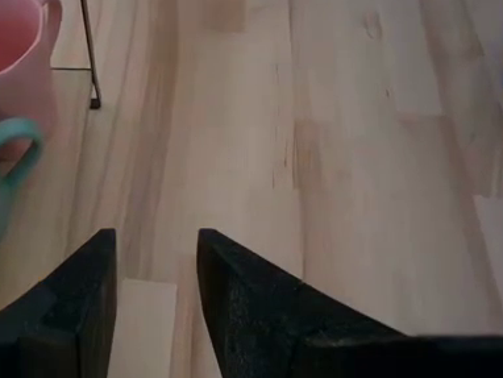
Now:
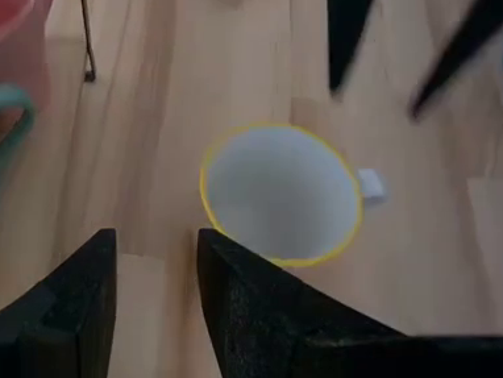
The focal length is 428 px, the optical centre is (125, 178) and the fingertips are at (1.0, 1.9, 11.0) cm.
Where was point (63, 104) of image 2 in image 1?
[70, 133]
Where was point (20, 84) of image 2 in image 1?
[28, 117]
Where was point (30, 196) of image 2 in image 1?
[39, 224]
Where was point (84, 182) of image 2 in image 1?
[92, 207]
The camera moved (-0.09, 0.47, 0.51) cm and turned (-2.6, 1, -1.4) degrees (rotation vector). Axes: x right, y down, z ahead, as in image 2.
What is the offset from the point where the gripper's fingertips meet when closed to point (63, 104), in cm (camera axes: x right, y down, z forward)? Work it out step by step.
In image 1: (70, 133)
Lens distortion: small
Without the rotation = (70, 133) rotated by (2.6, -1, 1.4) degrees = (63, 112)
Disparity in y = 112 − 104 = 8 px, too small to triangulate
Depth by eye ≈ 32.5 cm
Right of the camera = (x − centre x) × depth ÷ focal length = (63 − 125) × 32.5 ÷ 428 = -4.7 cm
Down from the camera = (y − centre y) × depth ÷ focal length = (104 − 178) × 32.5 ÷ 428 = -5.6 cm
From the fingertips = (right, down, depth) − fingertips = (-4.7, -5.6, 32.5) − (1.0, 1.9, 11.0) = (-5.7, -7.5, 21.5) cm
Between the fingers? no
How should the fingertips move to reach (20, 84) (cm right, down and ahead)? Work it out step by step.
In image 1: (28, 117)
Lens distortion: small, but the shift is too small to rely on once the turn is undone
Depth by eye ≈ 26.7 cm
Right of the camera = (x − centre x) × depth ÷ focal length = (20 − 125) × 26.7 ÷ 428 = -6.6 cm
Down from the camera = (y − centre y) × depth ÷ focal length = (84 − 178) × 26.7 ÷ 428 = -5.9 cm
From the fingertips = (right, down, depth) − fingertips = (-6.6, -5.9, 26.7) − (1.0, 1.9, 11.0) = (-7.6, -7.8, 15.7) cm
Between the fingers? no
